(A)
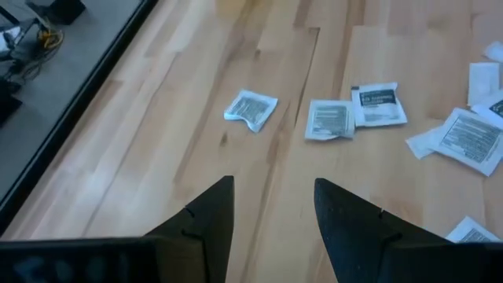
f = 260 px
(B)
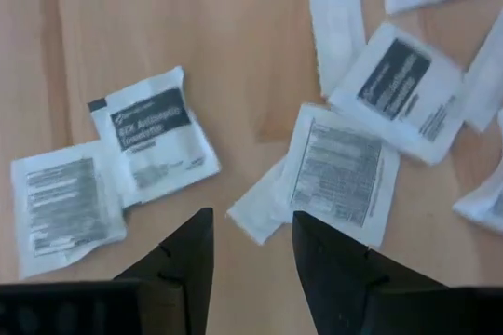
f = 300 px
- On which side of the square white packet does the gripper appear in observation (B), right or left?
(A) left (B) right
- B
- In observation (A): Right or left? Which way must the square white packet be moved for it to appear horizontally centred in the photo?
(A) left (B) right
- A
